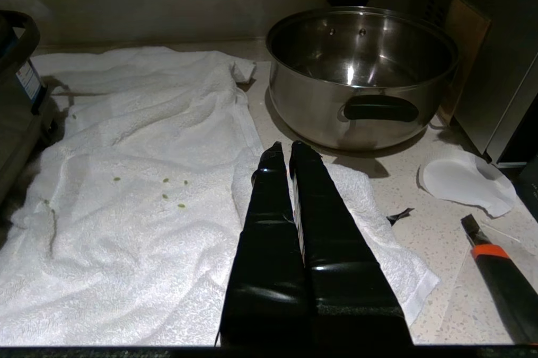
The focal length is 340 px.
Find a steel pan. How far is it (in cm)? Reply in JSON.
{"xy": [328, 108], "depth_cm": 39.2}
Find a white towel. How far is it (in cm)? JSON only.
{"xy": [137, 135], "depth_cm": 46.0}
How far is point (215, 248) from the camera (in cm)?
34.1
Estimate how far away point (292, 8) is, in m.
0.61
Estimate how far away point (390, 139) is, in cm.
40.5
